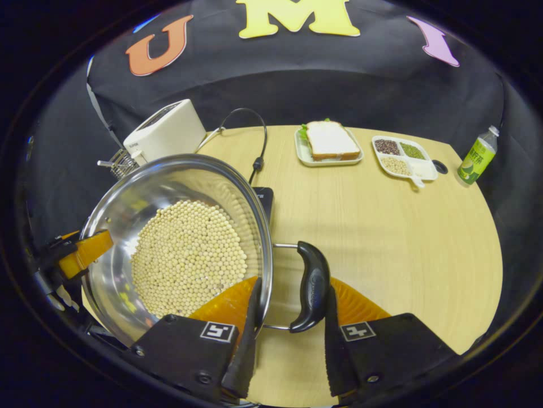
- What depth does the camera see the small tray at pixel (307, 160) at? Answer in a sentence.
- The small tray at pixel (307, 160) is at a depth of 15.1 inches.
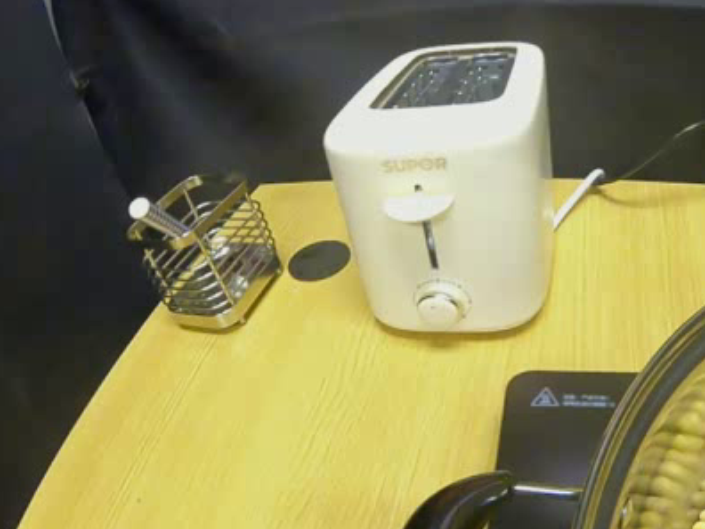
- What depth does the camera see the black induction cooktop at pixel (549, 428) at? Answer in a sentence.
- The black induction cooktop at pixel (549, 428) is at a depth of 9.4 inches.
